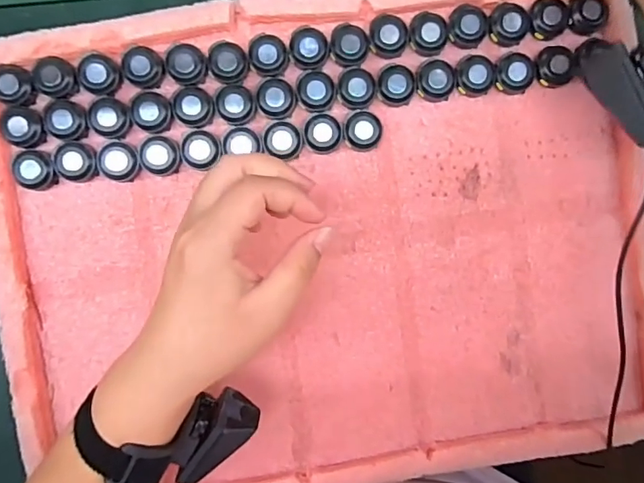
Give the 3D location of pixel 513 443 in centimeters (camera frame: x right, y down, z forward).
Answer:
(15.0, 15.8, 37.0)

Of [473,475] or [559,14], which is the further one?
[473,475]

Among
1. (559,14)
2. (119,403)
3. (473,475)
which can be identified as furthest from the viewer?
(473,475)

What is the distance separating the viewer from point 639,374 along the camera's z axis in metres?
0.379

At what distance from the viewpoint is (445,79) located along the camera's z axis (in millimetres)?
360

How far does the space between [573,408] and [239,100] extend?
1.171 ft

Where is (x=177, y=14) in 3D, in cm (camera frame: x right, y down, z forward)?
(-10.4, -16.4, 35.7)

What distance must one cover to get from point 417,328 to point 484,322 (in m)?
0.054

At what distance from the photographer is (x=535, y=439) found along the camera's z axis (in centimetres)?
37.0

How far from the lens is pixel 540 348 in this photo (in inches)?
14.81

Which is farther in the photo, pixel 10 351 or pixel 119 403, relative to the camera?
pixel 10 351

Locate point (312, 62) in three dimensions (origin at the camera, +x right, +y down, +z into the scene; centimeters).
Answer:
(-0.6, -13.3, 36.0)

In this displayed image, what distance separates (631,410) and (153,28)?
47.6 cm

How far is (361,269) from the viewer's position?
37.8cm

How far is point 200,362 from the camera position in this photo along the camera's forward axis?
0.243 m

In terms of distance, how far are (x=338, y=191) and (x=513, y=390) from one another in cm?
21.3

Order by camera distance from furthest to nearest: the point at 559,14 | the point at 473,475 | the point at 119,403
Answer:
1. the point at 473,475
2. the point at 559,14
3. the point at 119,403

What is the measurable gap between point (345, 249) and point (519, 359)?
0.543 ft

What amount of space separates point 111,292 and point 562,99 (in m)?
0.380

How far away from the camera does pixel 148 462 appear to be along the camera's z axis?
10.88 inches

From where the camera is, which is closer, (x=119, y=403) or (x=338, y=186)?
(x=119, y=403)

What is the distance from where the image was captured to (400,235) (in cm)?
37.7

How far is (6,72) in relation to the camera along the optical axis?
1.190 ft
